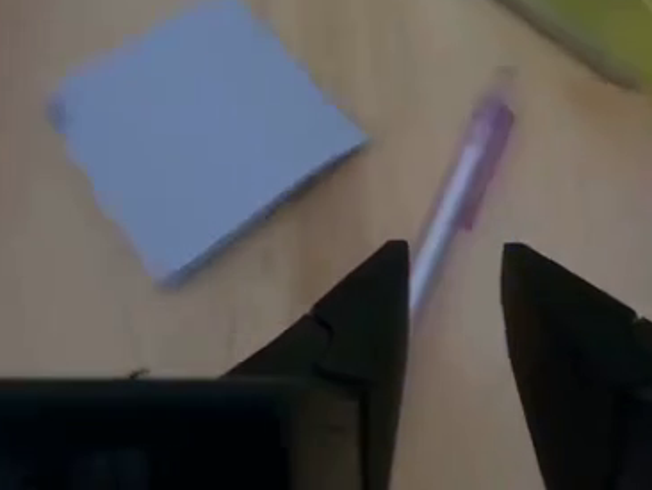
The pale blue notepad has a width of 7.4cm.
